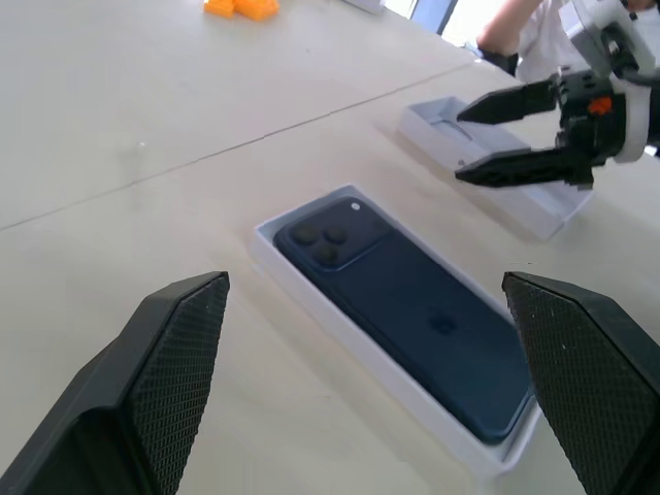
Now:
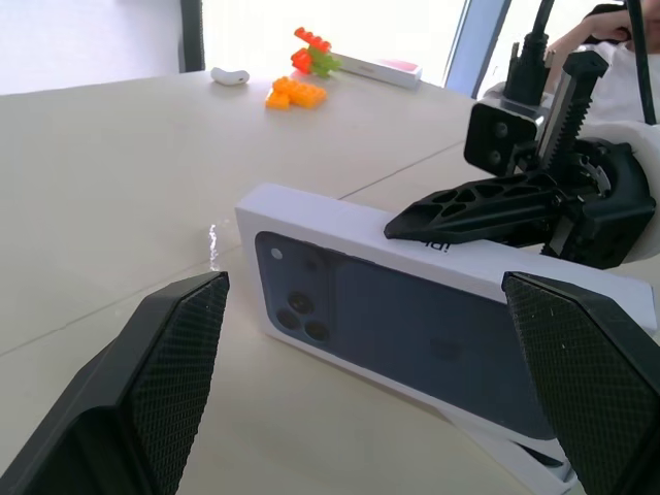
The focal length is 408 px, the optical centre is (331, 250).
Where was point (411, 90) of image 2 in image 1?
[375, 15]
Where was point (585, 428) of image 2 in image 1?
on the gripper
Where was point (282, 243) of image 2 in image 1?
moved
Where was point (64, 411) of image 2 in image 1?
on the gripper
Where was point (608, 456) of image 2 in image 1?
on the gripper
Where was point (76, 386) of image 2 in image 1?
on the gripper
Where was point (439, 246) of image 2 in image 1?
moved
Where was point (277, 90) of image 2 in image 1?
out of view
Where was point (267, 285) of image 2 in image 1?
moved
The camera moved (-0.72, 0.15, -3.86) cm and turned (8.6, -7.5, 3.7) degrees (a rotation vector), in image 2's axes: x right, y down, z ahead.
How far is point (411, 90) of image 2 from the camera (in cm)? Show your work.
Same point in image 1: (375, 15)
Lens distortion: small
With the camera's turn undone = (375, 15) rotated by (-8.6, 7.5, -3.7) degrees = (412, 83)
Shift in y = 83 - 90 = -7 px, too small to triangulate
Depth by eye ≈ 72.8 cm
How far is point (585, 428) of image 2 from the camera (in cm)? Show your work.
Same point in image 1: it moves with the camera, so can't triangulate
Depth by eye ≈ 6.9 cm
